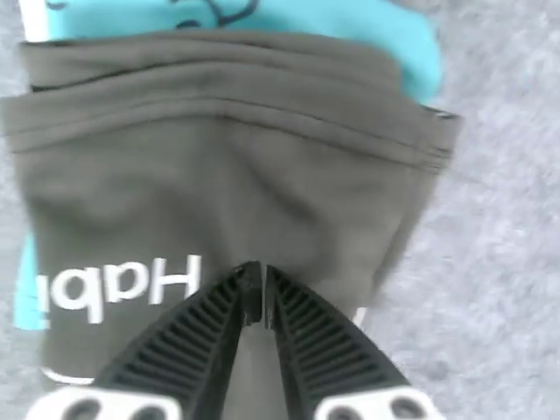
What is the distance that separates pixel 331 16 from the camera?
16.0cm

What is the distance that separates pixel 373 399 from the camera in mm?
75

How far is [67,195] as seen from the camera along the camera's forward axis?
14.8 centimetres

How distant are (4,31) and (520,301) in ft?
0.948

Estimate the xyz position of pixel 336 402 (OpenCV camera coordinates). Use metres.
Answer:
(0.009, 0.036, 0.074)

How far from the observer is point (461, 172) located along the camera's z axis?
0.650 ft

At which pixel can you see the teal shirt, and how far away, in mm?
(350, 21), 161 mm

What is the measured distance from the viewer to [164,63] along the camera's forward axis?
14.8 cm

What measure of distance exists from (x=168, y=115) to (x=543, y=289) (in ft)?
0.683

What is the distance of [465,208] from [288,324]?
13.8 cm

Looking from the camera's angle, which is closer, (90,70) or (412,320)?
(90,70)

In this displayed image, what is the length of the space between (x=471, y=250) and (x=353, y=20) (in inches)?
5.06

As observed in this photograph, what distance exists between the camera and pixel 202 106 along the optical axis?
0.152 metres

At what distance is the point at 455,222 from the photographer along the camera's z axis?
204 millimetres

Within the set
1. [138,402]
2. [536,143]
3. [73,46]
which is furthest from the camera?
[536,143]

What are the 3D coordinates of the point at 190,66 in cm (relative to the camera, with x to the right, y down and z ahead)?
(-3.7, -5.4, 14.8)

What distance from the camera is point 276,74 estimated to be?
15.0 centimetres

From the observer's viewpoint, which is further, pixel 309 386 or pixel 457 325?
pixel 457 325
